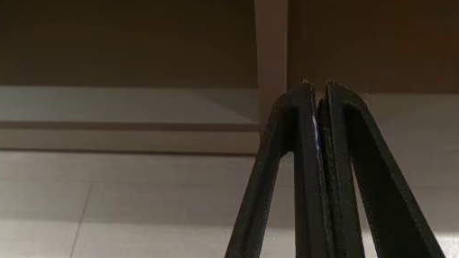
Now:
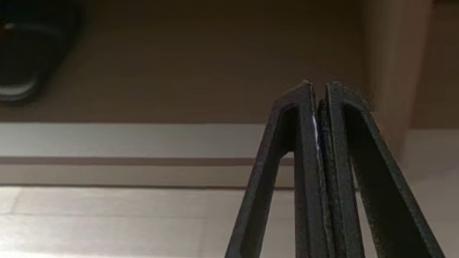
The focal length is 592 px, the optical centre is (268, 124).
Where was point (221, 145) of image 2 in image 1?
[107, 109]
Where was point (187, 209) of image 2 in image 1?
[75, 173]
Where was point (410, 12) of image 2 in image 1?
out of view
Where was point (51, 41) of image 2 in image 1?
out of view
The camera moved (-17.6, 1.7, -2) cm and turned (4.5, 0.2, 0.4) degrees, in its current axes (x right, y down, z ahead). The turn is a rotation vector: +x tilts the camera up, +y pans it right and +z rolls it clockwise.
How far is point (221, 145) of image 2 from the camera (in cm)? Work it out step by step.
Same point in image 1: (107, 109)
Lens distortion: small
With the camera's turn undone = (107, 109) rotated by (-4.5, -0.2, -0.4) degrees = (105, 157)
Shift in x = 105 - 221 = -116 px
Pixels from centre = 105 - 268 = -163 px
Depth = (focal length * move right - pixels from centre * move ahead) / shift = (592 * (-17.6) - (-163) * (-2)) / (-116) = (-10419.2 - 326) / (-116) = -10745.2 / (-116) = 92.6 cm
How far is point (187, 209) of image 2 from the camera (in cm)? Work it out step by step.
Same point in image 1: (75, 173)
Lens distortion: small
With the camera's turn undone = (75, 173) rotated by (-4.5, -0.2, -0.4) degrees = (71, 222)
Shift in x = 71 - 187 = -116 px
Pixels from centre = 71 - 268 = -197 px
Depth = (focal length * move right - pixels from centre * move ahead) / shift = (592 * (-17.6) - (-197) * (-2)) / (-116) = (-10419.2 - 394) / (-116) = -10813.2 / (-116) = 93.2 cm
